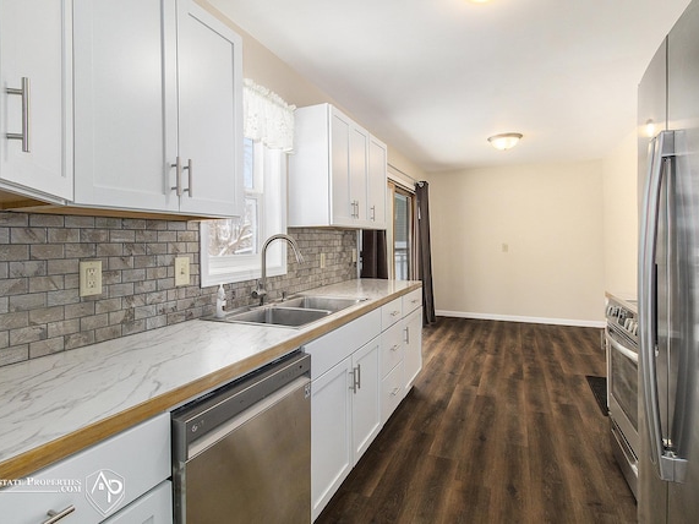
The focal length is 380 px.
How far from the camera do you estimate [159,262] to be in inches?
63.5

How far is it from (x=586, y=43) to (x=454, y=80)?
0.85 m

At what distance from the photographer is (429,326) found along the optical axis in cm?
567

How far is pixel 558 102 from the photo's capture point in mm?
3226

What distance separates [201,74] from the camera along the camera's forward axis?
1.43 m

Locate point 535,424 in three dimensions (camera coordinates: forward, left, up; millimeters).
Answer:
(2596, -1276, -1111)

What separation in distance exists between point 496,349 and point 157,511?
418cm

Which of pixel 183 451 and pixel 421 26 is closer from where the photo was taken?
pixel 183 451

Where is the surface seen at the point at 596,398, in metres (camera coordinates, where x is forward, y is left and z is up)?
(2.98, -1.95, -1.08)

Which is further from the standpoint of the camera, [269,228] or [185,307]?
[269,228]

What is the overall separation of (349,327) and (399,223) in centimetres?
393

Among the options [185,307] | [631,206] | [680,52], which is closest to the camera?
[680,52]

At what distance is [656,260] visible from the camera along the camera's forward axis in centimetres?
100

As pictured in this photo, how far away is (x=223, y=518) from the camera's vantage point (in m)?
1.02

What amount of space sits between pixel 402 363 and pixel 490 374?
1291mm

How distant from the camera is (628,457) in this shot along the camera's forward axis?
1875 millimetres

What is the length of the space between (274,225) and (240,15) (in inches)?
45.9

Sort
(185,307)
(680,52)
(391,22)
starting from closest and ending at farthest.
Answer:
(680,52) < (185,307) < (391,22)

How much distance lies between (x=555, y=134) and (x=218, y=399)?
443cm

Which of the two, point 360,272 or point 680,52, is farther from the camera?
point 360,272

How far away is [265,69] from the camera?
2.38m

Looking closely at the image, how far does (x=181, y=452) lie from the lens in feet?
3.01

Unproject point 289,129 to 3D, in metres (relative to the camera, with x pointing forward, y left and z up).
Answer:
(2.43, 0.38, 0.84)
